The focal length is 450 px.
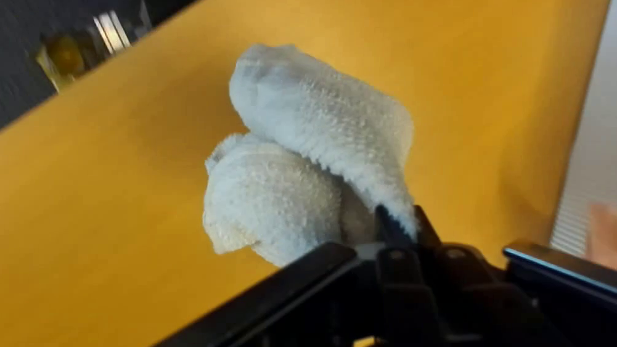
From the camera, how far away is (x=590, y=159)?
1.516 ft

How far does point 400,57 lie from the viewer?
0.455 metres

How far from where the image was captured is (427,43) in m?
0.457

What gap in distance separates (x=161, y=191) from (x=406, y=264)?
361 mm

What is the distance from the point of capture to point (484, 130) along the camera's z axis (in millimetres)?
477

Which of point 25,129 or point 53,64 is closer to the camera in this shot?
point 25,129

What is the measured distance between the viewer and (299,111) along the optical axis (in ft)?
0.510

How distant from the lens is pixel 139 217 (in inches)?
17.38

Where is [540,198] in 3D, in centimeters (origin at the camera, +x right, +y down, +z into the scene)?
(25.9, 2.8, 49.5)

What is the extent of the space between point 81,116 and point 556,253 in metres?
0.415

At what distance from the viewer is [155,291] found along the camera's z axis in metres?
0.452

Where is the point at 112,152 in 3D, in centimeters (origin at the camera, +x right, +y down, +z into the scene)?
(-18.3, -1.9, 43.1)

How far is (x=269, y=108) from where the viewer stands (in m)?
0.161

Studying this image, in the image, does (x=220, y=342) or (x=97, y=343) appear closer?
(x=220, y=342)

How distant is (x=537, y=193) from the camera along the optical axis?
19.43 inches

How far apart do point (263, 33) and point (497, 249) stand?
1.115 feet

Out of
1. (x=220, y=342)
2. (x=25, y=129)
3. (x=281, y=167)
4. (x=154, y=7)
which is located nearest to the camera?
(x=220, y=342)

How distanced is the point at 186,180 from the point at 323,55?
181 millimetres

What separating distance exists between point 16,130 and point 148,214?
0.444 ft

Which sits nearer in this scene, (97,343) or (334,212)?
(334,212)

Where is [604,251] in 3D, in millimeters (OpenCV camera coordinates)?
(254, 67, 377)

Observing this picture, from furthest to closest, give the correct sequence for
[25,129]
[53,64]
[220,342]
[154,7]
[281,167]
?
[154,7], [53,64], [25,129], [281,167], [220,342]

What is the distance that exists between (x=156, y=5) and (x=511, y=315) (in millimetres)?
1127
